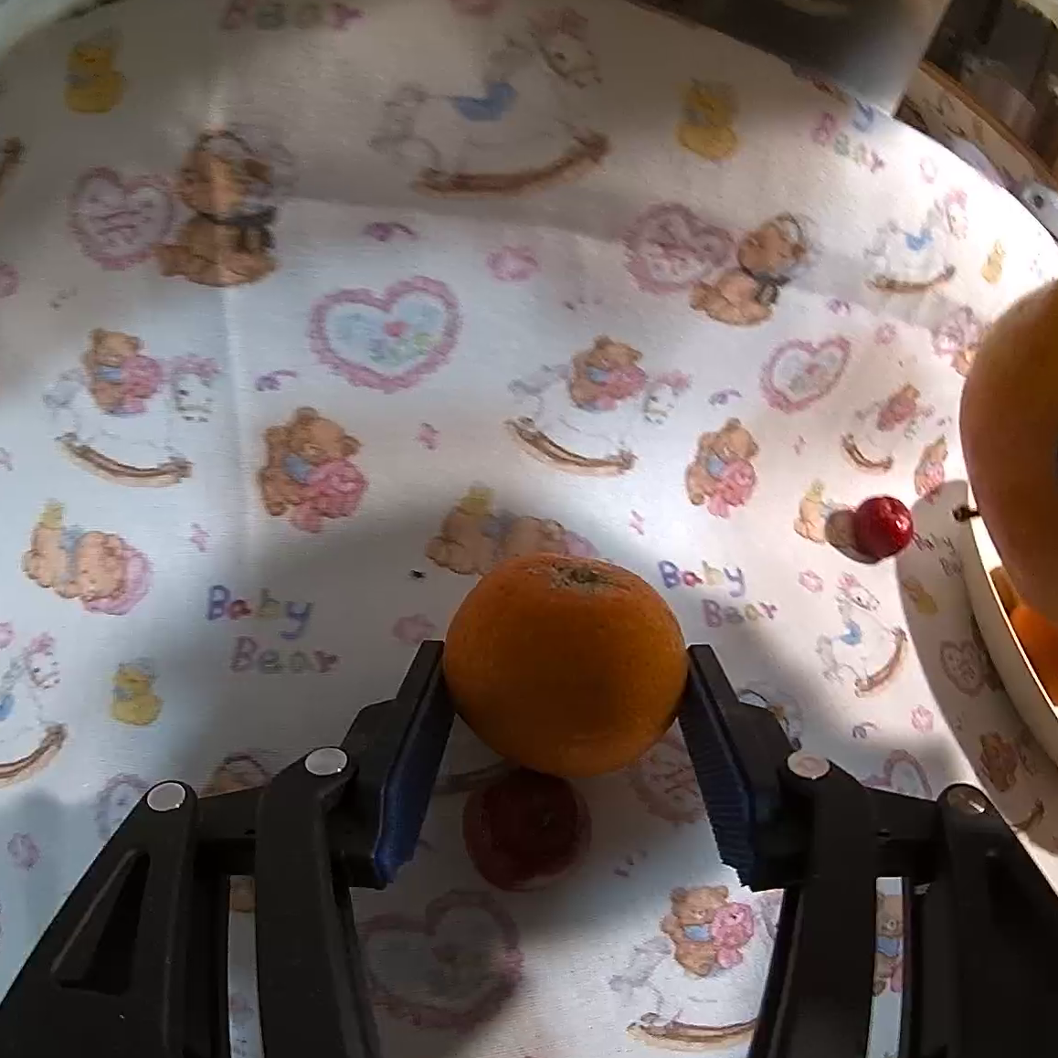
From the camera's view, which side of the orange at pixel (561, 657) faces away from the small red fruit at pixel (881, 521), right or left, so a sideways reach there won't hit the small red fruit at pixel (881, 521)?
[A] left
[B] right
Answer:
[A]
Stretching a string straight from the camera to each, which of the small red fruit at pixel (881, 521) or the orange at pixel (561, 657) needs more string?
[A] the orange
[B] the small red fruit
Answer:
[B]
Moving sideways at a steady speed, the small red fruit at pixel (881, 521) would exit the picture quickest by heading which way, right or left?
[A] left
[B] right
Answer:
[B]
